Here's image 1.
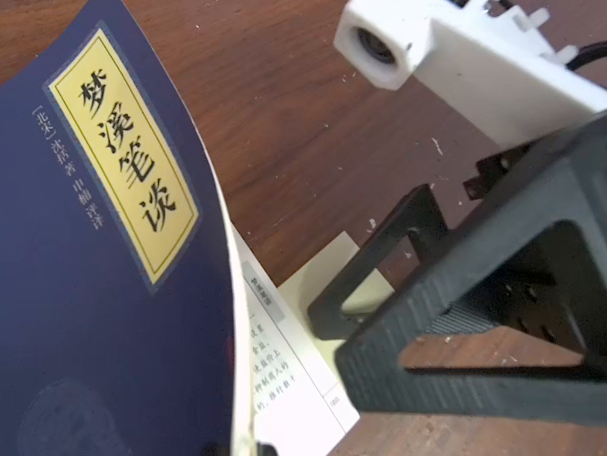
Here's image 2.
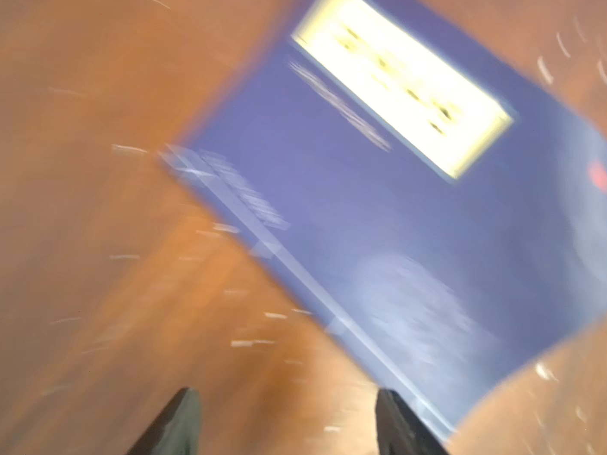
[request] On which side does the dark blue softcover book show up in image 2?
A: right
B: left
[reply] A
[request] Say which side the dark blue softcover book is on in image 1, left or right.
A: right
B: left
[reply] B
